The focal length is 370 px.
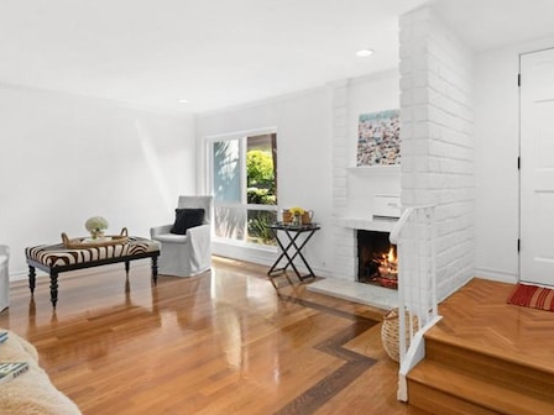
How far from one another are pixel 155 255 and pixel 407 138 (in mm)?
3027

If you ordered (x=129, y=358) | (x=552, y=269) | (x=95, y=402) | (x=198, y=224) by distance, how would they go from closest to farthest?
1. (x=95, y=402)
2. (x=129, y=358)
3. (x=552, y=269)
4. (x=198, y=224)

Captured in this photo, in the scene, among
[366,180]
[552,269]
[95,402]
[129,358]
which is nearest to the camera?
[95,402]

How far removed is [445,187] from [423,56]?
37.7 inches

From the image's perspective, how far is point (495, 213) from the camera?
10.9ft

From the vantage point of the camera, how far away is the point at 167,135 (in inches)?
234

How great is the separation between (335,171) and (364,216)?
0.62m

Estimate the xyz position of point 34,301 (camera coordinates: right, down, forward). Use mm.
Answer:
(-2422, 937, 3738)

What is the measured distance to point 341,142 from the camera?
14.2ft

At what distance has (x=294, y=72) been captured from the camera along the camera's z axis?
3970 mm

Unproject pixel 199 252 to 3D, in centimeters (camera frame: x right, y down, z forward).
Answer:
(-100, 58, 484)

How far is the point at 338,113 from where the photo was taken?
171 inches

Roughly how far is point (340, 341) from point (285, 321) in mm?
567

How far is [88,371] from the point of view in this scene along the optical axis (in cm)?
240

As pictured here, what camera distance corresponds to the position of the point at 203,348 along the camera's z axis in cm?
269

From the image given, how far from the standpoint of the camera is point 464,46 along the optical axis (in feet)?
10.2

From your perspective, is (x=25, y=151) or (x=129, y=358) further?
(x=25, y=151)

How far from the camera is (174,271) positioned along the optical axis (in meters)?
4.73

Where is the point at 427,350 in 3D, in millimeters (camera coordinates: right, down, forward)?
(887, 841, 2236)

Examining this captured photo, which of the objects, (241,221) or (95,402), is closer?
(95,402)

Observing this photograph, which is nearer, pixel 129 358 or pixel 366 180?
pixel 129 358

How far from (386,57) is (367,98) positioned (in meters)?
0.63

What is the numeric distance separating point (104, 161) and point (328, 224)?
321 cm
